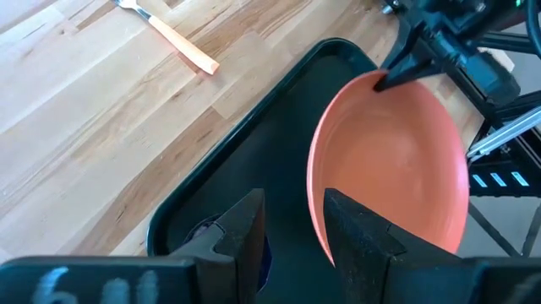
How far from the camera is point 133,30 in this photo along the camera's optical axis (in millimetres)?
368

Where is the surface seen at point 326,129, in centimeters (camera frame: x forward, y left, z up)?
(29.6, -5.9, 2.7)

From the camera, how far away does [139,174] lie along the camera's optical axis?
1.139 feet

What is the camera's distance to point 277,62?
43.5 cm

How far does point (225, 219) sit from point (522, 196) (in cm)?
85.4

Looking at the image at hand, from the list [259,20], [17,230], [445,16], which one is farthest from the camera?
[259,20]

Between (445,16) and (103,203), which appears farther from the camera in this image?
(103,203)

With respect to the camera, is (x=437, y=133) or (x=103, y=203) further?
(x=437, y=133)

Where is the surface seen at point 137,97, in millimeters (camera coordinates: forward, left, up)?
(359, 178, 75)

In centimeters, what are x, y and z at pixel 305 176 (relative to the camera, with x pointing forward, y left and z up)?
(42.1, -5.1, -3.4)

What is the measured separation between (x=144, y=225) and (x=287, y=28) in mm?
366

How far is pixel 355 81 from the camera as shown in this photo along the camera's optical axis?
291 mm

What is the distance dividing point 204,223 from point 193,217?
1.5cm

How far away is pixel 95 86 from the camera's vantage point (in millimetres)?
344

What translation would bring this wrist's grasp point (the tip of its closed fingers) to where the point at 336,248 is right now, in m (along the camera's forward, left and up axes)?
(-0.019, -0.011, -0.012)

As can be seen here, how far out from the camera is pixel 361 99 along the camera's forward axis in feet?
1.062

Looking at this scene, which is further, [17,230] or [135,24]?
[135,24]

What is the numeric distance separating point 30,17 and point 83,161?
7.40 inches

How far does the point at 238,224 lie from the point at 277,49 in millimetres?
410

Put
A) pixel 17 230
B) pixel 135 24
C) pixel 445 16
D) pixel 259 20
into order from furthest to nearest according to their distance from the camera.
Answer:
pixel 259 20
pixel 135 24
pixel 17 230
pixel 445 16

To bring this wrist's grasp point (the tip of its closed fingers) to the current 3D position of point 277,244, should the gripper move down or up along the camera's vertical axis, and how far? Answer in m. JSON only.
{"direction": "down", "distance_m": 0.110}

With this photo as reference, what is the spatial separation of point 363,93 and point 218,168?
0.211m

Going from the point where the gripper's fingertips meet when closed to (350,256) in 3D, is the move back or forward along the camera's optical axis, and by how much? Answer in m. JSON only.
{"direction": "back", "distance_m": 0.030}

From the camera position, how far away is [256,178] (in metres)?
0.394

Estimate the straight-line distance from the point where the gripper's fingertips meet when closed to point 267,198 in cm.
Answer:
29.1

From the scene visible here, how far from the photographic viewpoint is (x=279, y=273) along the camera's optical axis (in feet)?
1.269

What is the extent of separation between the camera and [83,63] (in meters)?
0.343
